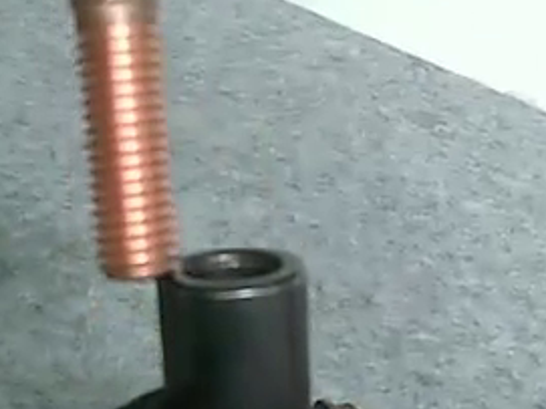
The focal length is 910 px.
The direct distance between the black sleeve at (230,389) and the spot at pixel (228,196) works out to two hundred sixty-two millimetres.
The spot at pixel (59,321) sits two hundred ninety-six millimetres from the camera.
The black sleeve at (230,389) is at a depth of one hundred ten millimetres.
From the look of it, the spot at pixel (228,196) is three hundred seventy-one millimetres from the camera.
The distance from the camera to the spot at pixel (105,321) is two hundred ninety-nine millimetres.
Of the pair the spot at pixel (61,289) and the spot at pixel (275,75), the one farther out is the spot at pixel (275,75).
From the spot at pixel (61,289) to the spot at pixel (105,321) it is twenty-two millimetres.
Seen from the camera, the spot at pixel (270,258) lies at a depth of one hundred twenty millimetres.
